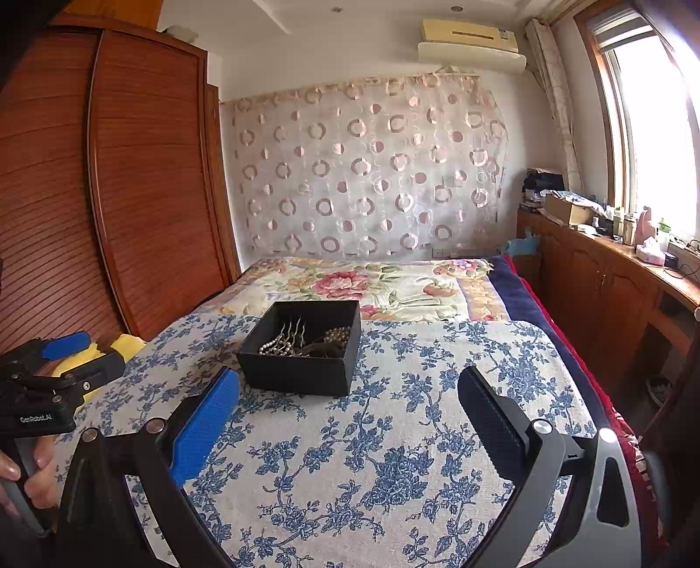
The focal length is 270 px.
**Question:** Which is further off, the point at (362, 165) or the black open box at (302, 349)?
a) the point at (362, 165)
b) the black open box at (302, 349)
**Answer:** a

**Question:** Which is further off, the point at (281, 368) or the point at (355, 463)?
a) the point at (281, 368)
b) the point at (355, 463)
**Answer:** a

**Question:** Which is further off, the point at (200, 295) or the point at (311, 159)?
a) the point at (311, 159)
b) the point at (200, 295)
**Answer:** a

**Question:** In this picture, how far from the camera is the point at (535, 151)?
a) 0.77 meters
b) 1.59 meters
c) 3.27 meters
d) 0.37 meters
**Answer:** b

